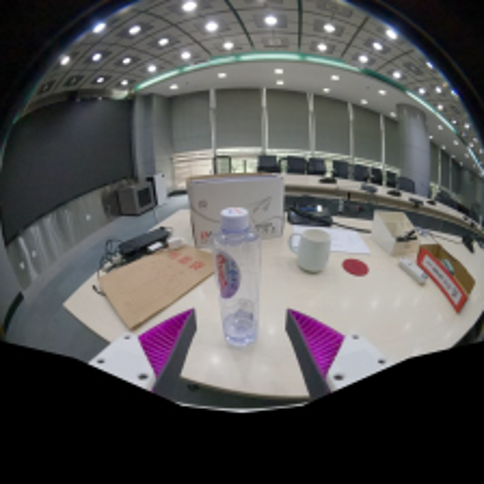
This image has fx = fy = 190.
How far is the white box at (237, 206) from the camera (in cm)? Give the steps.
True size ≈ 30.8 cm
Edges: (190, 212), (283, 202)
Size in pixels = √((283 - 190)² + (212 - 202)²) = 94 px
Distance from the camera = focal length · true size / size in pixels = 190 · 30.8 / 94 = 62.3 cm
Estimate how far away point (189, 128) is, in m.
4.446
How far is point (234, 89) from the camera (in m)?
3.952
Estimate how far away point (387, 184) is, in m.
4.629
